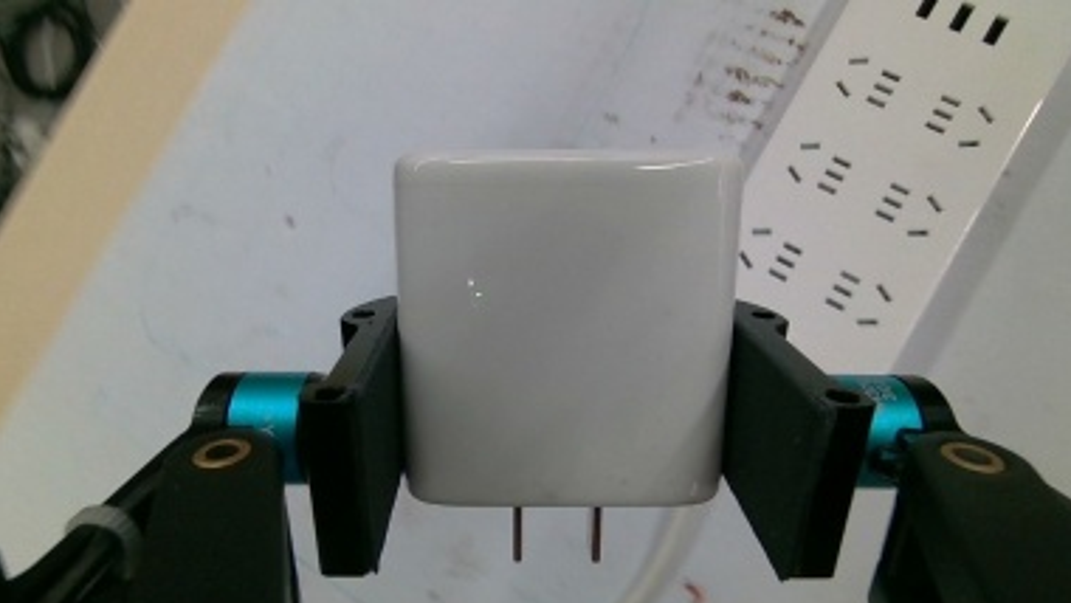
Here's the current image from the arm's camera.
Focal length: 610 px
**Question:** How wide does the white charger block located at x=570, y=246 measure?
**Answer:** 4.9 centimetres

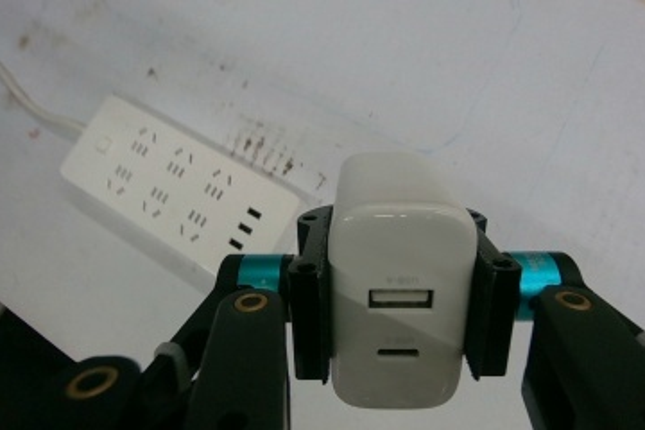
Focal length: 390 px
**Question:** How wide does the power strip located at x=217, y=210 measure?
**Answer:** 8.4 centimetres

